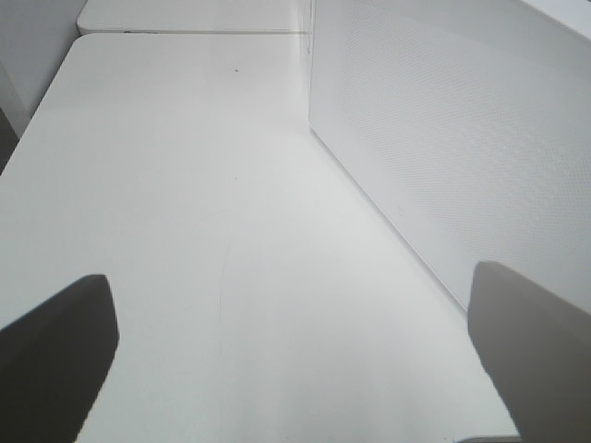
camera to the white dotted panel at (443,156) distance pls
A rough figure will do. About 14 inches.
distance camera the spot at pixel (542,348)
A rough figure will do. Depth: 4 inches.
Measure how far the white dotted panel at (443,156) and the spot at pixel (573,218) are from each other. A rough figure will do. They're about 4 inches apart.
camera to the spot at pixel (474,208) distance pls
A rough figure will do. 13 inches from the camera.
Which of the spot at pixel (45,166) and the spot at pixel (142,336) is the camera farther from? The farther one is the spot at pixel (45,166).
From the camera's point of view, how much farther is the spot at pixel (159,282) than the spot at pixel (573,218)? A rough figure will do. by 6 inches
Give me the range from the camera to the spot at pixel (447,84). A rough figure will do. Depth: 12 inches.
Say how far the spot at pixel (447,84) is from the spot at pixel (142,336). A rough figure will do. roughly 12 inches
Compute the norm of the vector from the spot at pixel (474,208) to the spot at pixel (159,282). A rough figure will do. It's about 11 inches.
